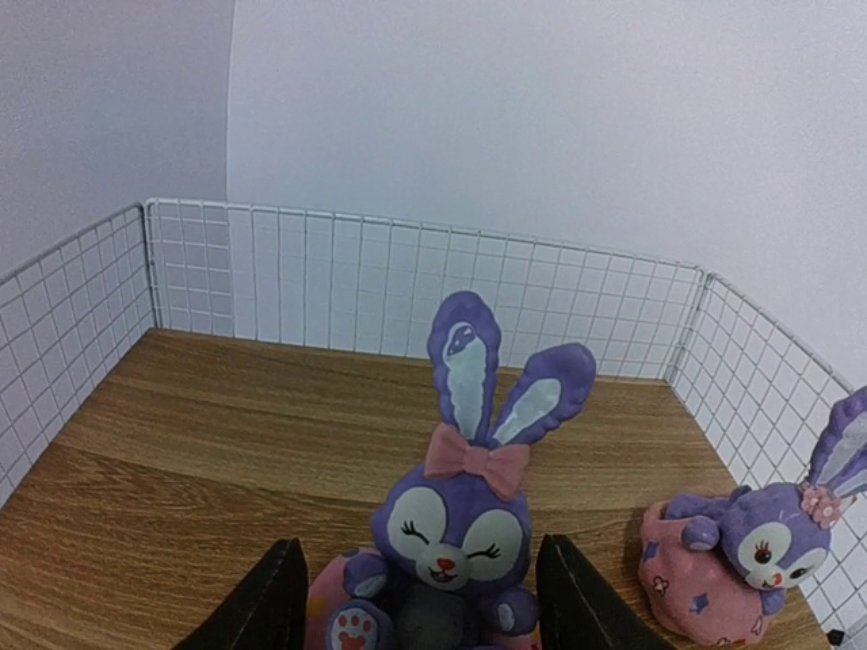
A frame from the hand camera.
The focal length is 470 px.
Prompt: Which direction, right or left, would the pink bow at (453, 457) need to go to end up on the other side of the purple long-eared bunny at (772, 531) as seen by the camera?
A: left
B: right
Response: B

Prompt: Asked to hand over the right-hand one of the two as seen in the picture, which would you give, the pink bow or the purple long-eared bunny?
A: the pink bow
B: the purple long-eared bunny
Response: B

